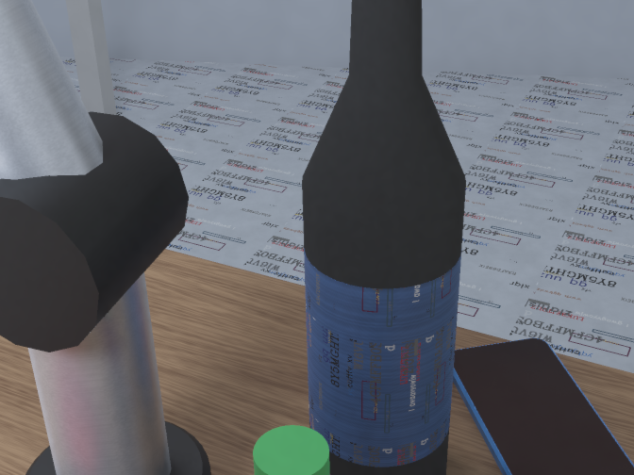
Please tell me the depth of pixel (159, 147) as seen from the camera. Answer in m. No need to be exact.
0.42 m
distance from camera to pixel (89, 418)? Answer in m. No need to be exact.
0.43 m
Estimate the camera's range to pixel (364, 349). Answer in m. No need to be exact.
0.45 m
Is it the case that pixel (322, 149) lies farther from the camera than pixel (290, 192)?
Nope
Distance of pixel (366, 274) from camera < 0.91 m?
Yep
